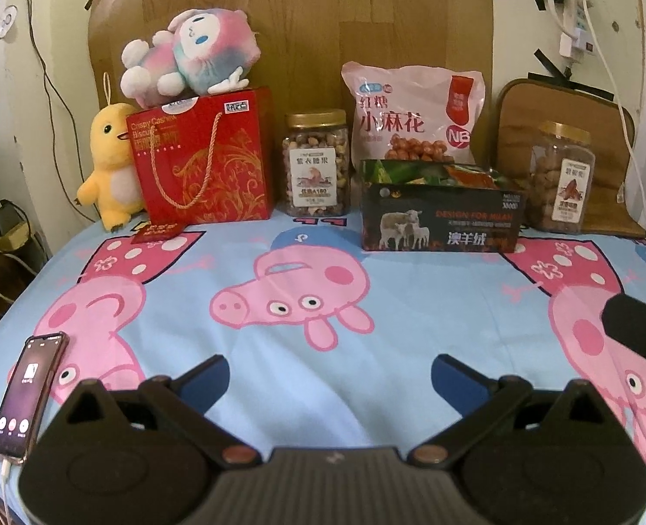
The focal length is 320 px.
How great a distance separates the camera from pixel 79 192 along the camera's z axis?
1.402 feet

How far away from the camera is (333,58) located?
0.447m

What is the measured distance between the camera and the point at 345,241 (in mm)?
396

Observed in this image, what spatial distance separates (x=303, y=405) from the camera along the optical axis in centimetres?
20.9

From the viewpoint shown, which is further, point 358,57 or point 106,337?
point 358,57

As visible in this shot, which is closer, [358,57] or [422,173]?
[422,173]

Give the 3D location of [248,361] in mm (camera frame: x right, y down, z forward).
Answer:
(-60, 78, 243)

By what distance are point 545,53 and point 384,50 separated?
303 mm

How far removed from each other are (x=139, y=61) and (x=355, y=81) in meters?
0.333

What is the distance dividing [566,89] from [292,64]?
1.607ft

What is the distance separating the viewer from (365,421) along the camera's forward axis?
0.642 feet

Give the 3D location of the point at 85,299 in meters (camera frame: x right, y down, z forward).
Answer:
(-0.300, 0.041, 0.324)

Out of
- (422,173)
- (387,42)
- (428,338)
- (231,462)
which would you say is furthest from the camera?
(387,42)

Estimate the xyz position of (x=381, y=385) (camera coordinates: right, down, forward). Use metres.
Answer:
(0.042, 0.089, 0.220)

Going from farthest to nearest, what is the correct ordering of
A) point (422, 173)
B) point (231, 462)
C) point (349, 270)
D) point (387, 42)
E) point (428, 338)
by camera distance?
point (387, 42)
point (422, 173)
point (349, 270)
point (428, 338)
point (231, 462)

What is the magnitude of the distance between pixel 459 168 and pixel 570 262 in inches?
7.98

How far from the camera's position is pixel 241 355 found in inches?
9.82

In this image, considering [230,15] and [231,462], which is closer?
[231,462]

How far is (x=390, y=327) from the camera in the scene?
26.8 cm

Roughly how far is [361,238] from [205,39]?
35.5 centimetres

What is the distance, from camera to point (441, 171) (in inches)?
15.58

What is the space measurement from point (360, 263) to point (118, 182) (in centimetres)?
41.6

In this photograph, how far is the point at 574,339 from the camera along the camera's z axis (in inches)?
9.06
